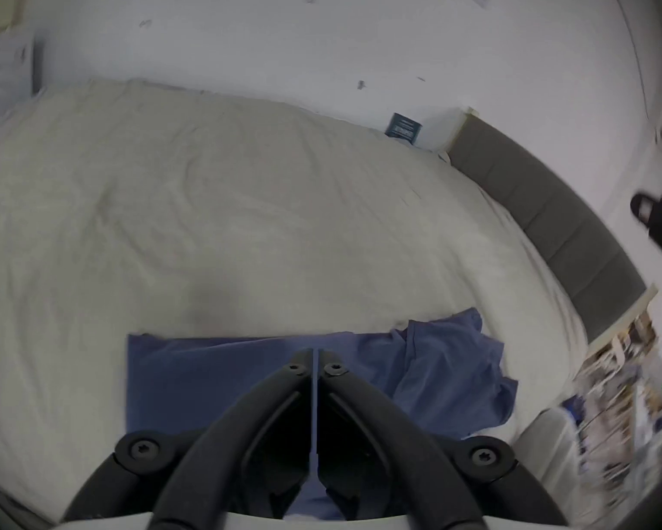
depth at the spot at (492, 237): 0.646 m
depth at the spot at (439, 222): 0.557 m
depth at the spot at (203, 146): 0.395 m
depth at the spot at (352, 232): 0.392 m
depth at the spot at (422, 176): 0.744 m
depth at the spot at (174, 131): 0.396 m
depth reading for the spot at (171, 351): 0.173 m
